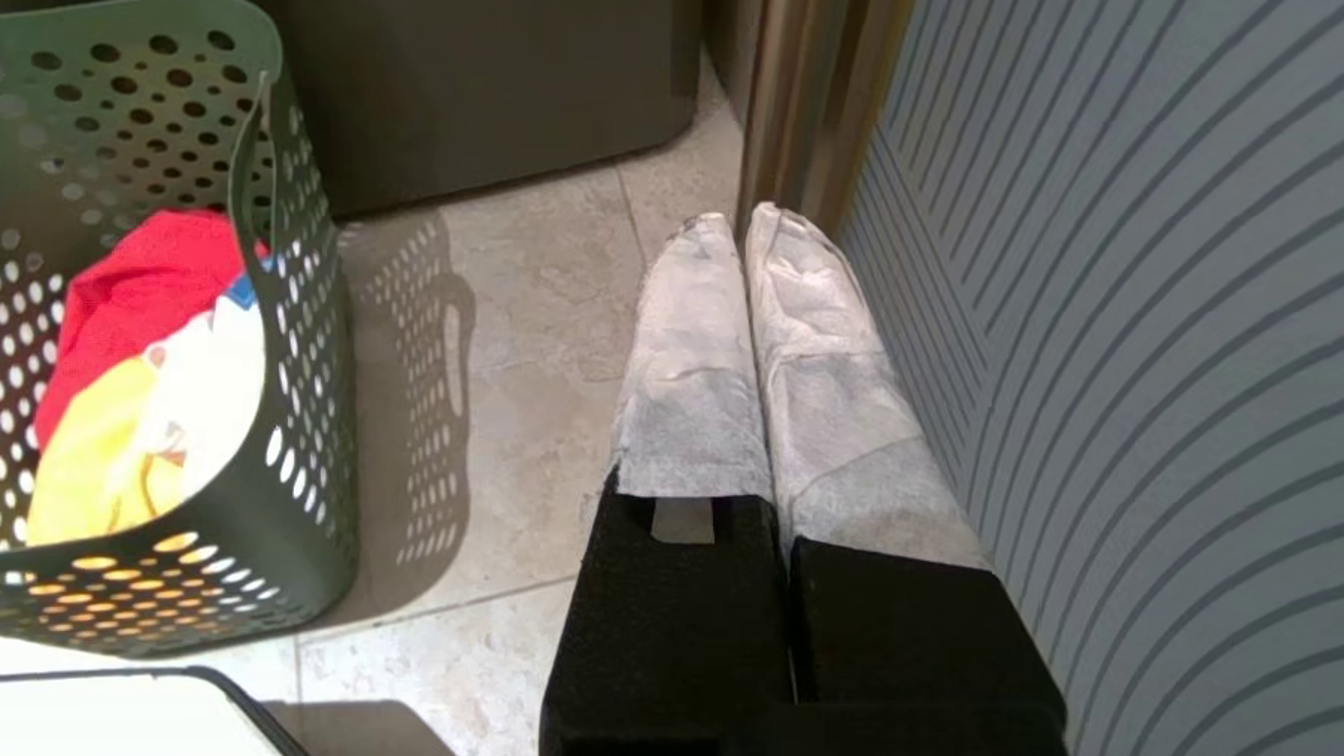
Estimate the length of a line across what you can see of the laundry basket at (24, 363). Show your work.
Physical size ≈ 39.7 cm
Opposite edges: (13, 16), (33, 640)
Size in pixels = √((33 − 13)² + (640 − 16)²) = 624 px
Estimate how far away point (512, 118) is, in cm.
85.2
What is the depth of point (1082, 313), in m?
0.293
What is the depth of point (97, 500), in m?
0.666
